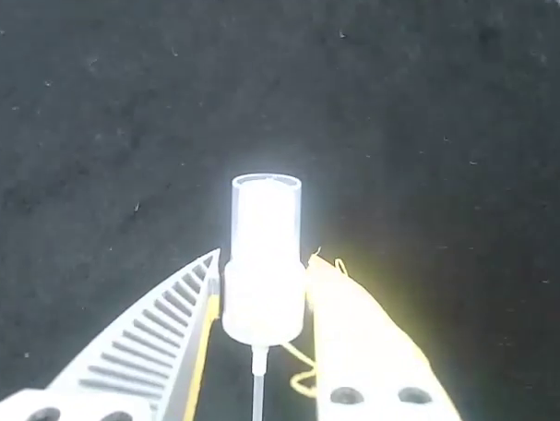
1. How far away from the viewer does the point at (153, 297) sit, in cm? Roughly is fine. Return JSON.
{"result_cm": 10}
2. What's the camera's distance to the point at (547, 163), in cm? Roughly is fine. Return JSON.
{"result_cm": 17}
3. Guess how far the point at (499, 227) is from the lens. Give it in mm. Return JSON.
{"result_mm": 173}
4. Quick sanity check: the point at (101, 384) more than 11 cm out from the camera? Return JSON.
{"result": false}
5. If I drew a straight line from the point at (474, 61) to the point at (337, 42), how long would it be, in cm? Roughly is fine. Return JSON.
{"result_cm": 6}
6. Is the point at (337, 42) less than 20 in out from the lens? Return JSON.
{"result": true}
